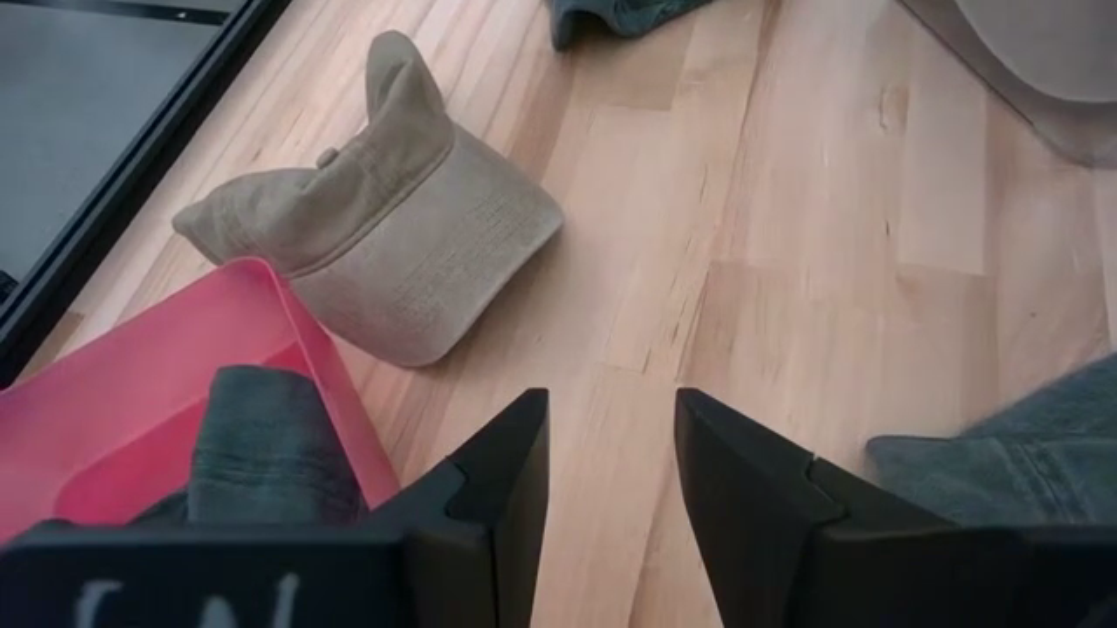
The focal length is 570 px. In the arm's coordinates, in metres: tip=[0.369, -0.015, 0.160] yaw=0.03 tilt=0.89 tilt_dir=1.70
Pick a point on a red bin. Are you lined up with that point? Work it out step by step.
Red bin: pixel (130, 393)
Where the gripper would land if lowered straight down: (633, 552)
Offset right in the picture ≈ -0.260 m
Offset up in the picture ≈ 0.079 m
Picture right, in the arm's axes = (cos(yaw), sin(yaw)) = (cos(0.03), sin(0.03)) = (1.000, 0.030)
Picture up, in the arm's axes = (-sin(yaw), cos(yaw)) = (-0.030, 1.000)
Move = offset right × picture right + offset up × picture up = -0.260 × (1.000, 0.030) + 0.079 × (-0.030, 1.000) = (-0.262, 0.071) m
Target = tip + move = (0.369, -0.015) + (-0.262, 0.071) = (0.107, 0.056) m
Length of the move = √((-0.262)² + 0.071²) = 0.271 m
Lined up (within 0.02 m)? 0.271 ≥ 0.02, so no
